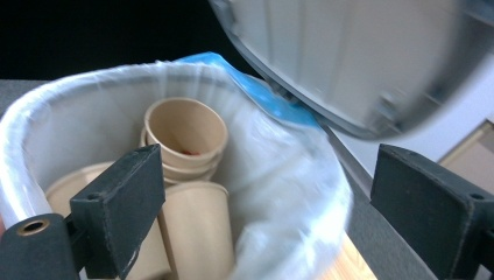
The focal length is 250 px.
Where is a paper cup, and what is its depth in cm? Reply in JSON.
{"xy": [192, 218], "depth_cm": 20.1}
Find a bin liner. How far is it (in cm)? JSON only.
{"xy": [71, 125], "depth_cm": 18.8}
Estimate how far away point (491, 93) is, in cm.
103.2
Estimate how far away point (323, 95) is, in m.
0.20
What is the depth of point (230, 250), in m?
0.20
